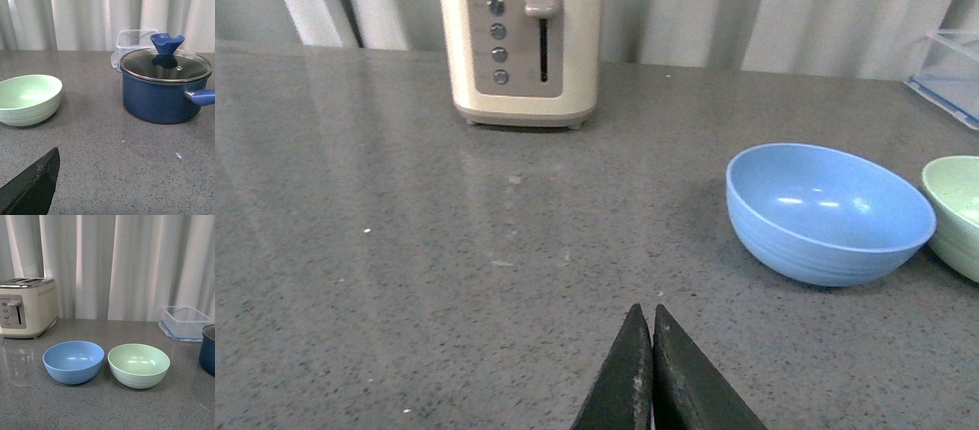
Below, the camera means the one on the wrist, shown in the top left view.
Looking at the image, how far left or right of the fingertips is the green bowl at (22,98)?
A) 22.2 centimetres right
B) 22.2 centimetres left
B) 22.2 centimetres left
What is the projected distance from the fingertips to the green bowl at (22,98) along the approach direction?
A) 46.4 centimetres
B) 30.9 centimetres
B) 30.9 centimetres
